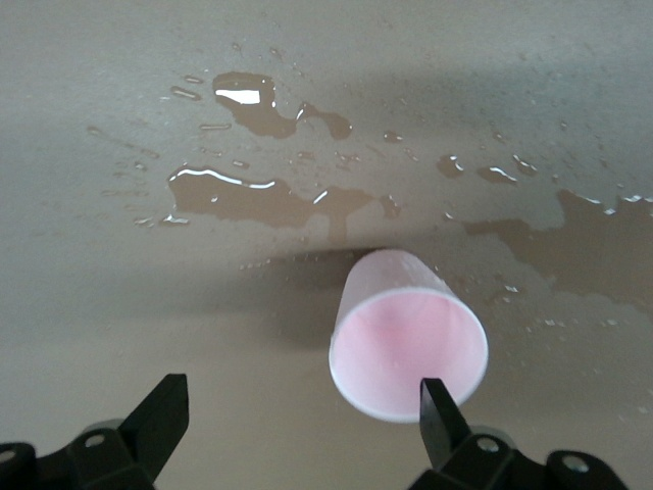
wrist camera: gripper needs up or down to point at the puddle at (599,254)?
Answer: up
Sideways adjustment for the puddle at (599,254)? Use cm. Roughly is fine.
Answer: right by 19 centimetres
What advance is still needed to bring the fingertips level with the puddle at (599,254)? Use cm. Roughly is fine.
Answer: approx. 11 centimetres
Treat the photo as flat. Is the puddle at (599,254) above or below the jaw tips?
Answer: above
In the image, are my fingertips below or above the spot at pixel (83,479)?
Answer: above
